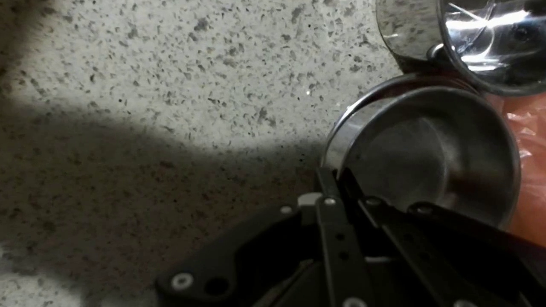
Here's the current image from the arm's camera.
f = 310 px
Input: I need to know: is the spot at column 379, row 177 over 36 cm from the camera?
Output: No.
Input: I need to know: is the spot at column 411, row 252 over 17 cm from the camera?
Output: No.
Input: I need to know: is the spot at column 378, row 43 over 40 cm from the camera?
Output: No.
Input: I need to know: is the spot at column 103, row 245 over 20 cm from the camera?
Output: Yes.
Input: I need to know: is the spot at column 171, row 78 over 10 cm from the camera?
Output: Yes.
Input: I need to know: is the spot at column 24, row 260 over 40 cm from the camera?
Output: No.
